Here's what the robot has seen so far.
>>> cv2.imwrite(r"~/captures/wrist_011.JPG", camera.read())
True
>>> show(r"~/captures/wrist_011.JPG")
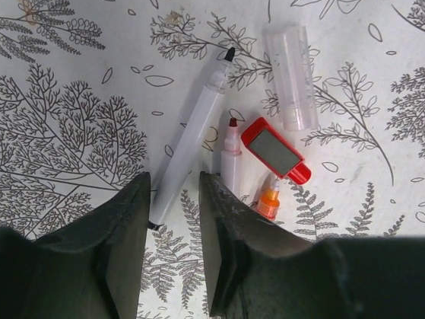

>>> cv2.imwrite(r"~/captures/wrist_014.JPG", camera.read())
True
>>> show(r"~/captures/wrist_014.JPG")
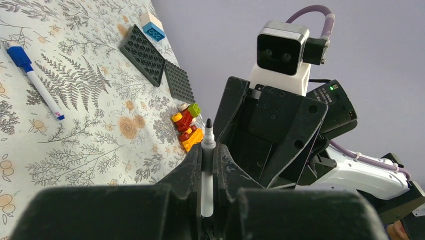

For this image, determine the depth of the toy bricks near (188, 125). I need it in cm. It's 58cm away.
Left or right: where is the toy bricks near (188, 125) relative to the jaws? I'd say left.
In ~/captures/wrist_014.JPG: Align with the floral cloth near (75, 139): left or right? Pretty sure it's left.
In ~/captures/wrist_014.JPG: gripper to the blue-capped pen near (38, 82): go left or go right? Hmm, left.
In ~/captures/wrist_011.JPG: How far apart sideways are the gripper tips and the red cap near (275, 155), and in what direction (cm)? Just about 4cm right.
